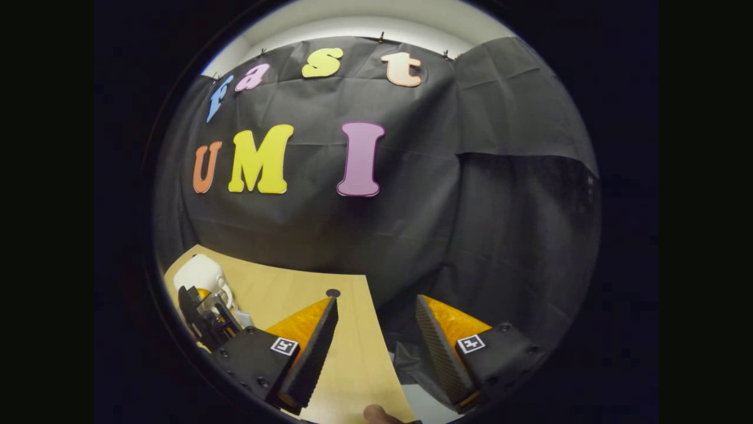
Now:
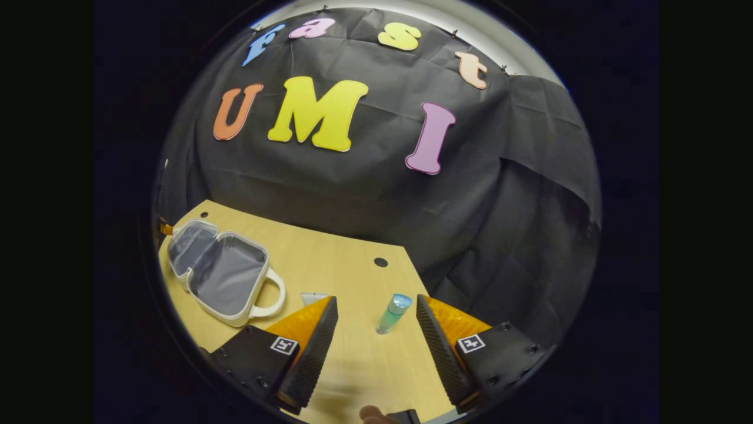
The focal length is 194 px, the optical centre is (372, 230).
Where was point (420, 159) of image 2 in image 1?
[352, 183]
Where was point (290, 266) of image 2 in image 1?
[250, 303]
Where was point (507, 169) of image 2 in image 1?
[467, 164]
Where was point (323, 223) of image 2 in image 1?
[283, 261]
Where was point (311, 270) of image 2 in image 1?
[265, 306]
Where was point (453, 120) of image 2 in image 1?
[381, 132]
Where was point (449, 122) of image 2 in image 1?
[376, 135]
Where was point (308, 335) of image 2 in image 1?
on the gripper
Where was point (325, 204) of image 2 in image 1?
[279, 244]
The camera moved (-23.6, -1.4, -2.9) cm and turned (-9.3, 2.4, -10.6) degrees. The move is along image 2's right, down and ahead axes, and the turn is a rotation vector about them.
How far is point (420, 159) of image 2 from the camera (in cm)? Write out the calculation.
Same point in image 1: (352, 183)
Lens distortion: too large to triangulate
Depth by eye ≈ 72.6 cm
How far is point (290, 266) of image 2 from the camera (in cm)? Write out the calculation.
Same point in image 1: (250, 303)
Lens distortion: too large to triangulate
Depth by eye ≈ 57.1 cm
